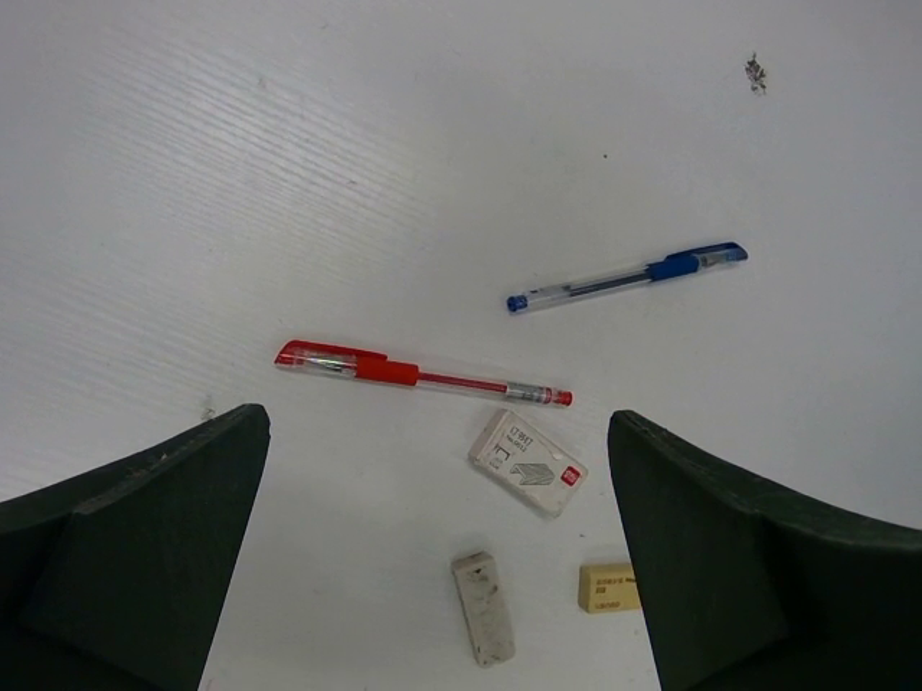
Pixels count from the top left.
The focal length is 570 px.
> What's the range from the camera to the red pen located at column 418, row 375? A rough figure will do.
~27 centimeters.
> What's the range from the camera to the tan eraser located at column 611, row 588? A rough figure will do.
~30 centimeters.
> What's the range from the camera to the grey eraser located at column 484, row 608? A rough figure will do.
~28 centimeters.
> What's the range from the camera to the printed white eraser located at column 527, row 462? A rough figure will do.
~28 centimeters.
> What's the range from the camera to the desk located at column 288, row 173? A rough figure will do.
~26 centimeters.
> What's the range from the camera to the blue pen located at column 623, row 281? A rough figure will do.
~30 centimeters.
